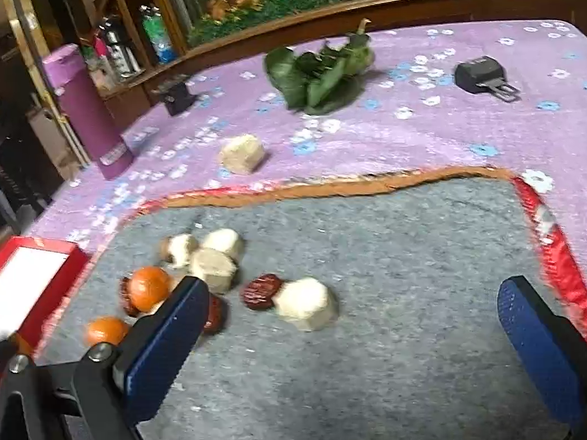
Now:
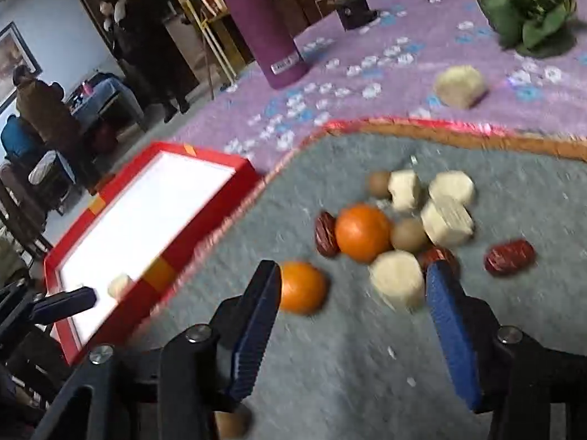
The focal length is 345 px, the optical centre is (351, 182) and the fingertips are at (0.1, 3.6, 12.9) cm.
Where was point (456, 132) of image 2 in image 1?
[233, 195]
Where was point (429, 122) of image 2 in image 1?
[213, 191]
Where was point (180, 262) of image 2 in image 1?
[34, 339]
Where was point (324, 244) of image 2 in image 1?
[126, 304]
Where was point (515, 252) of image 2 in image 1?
[264, 286]
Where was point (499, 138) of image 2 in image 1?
[267, 192]
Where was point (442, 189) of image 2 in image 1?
[209, 244]
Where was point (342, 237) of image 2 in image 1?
[133, 294]
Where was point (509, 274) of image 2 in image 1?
[267, 307]
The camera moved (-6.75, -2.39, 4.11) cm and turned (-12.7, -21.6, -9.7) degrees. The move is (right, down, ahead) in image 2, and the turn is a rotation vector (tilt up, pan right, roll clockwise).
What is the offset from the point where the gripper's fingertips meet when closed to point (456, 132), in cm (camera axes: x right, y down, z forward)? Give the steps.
In image 1: (233, 195)
Lens distortion: too large to triangulate
Depth ≈ 25.8 cm
Right of the camera ≈ 8.2 cm
Down from the camera ≈ -3.9 cm
From the fingertips = (right, down, depth) - fingertips = (8.2, -3.9, 25.8) - (0.1, 3.6, 12.9) = (8.1, -7.5, 12.9) cm
Would the fingertips close on that exact spot? no
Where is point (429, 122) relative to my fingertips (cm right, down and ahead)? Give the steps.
In image 1: (213, 191)
Lens distortion: too large to triangulate
Depth ≈ 27.8 cm
Right of the camera ≈ 6.5 cm
Down from the camera ≈ -5.0 cm
From the fingertips = (right, down, depth) - fingertips = (6.5, -5.0, 27.8) - (0.1, 3.6, 12.9) = (6.4, -8.6, 14.9) cm
Would the fingertips close on that exact spot? no
